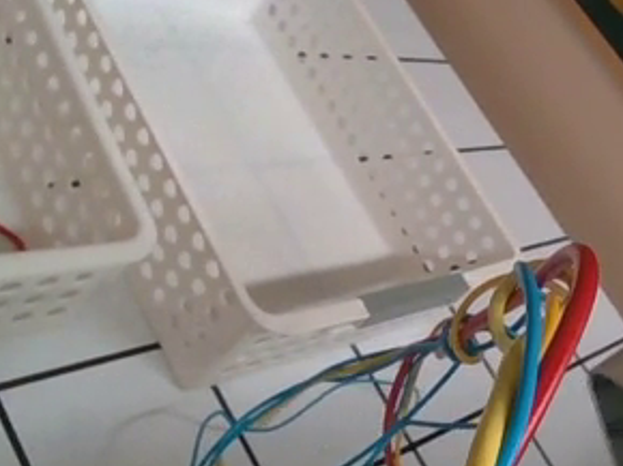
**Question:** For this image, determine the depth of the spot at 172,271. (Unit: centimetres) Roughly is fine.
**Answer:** 41

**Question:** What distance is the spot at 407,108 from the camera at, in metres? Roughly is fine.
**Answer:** 0.55

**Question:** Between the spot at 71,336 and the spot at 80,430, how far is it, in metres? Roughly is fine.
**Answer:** 0.05

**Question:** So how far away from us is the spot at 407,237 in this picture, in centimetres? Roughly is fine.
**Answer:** 56

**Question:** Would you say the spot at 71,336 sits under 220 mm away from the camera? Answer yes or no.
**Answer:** no

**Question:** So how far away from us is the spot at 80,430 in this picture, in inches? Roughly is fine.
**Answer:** 15

